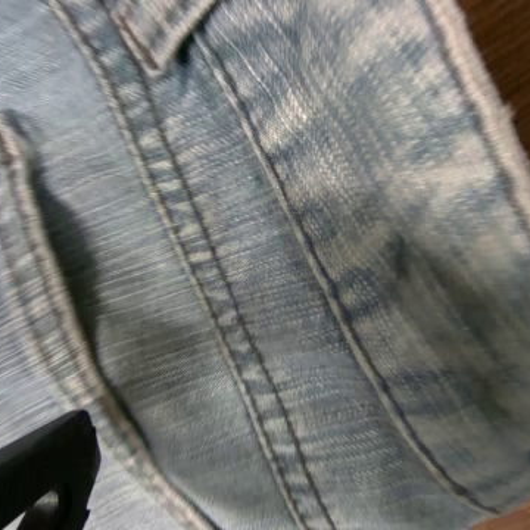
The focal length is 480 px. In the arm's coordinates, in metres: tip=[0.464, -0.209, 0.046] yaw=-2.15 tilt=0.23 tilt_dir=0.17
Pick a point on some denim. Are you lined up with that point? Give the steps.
Denim: pixel (211, 237)
Where the gripper would land: (351, 349)
Error right in the image ≈ -0.039 m
Error up in the image ≈ 0.031 m
Image right, in the arm's axes = (cos(yaw), sin(yaw)) = (cos(-2.15), sin(-2.15)) = (-0.547, -0.837)
Image up, in the arm's axes = (-sin(yaw), cos(yaw)) = (0.837, -0.547)
Move = error right * image right + error up * image up = -0.039 * (-0.547, -0.837) + 0.031 * (0.837, -0.547) = (0.047, 0.016) m
Goal = tip + move = (0.464, -0.209) + (0.047, 0.016) = (0.511, -0.193) m
Distance to move = sqrt(0.047^2 + 0.016^2) = 0.050 m
Lined up (within 0.02 m)? 0.050 >= 0.02, so no
